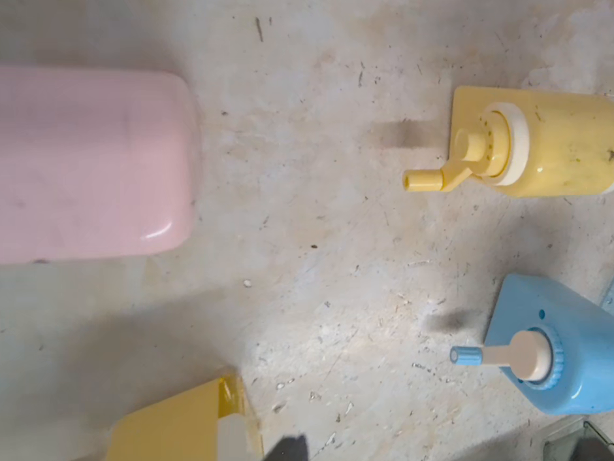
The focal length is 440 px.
Query: Depth to pixel 207,361, please. (in m) Leave out the unit.
Result: 0.260
Query: Can you tell how far pixel 196,320 is from the camera in m? Leave out the unit.
Result: 0.251
Query: Pixel 390,14 and pixel 387,140: distance in m? Leave out the unit.
Result: 0.062
